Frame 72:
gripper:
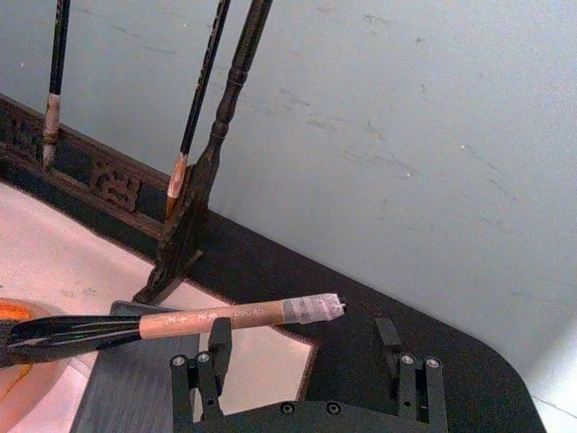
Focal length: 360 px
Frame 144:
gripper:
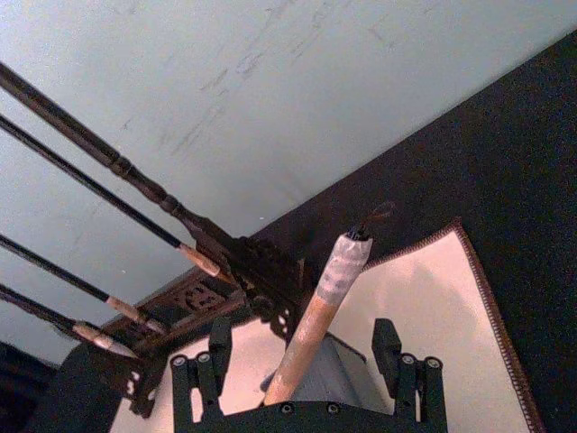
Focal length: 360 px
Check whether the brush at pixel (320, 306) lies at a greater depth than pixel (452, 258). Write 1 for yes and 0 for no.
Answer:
0
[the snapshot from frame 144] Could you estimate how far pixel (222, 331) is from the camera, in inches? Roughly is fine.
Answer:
about 6 inches
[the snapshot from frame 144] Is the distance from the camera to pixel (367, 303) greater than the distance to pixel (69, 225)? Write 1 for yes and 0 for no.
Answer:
0
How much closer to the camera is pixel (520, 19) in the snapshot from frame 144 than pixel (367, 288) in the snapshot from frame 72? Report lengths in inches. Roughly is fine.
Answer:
6 inches
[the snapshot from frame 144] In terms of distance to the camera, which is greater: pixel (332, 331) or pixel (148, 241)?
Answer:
pixel (148, 241)
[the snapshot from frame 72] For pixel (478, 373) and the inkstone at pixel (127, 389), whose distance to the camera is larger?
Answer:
pixel (478, 373)
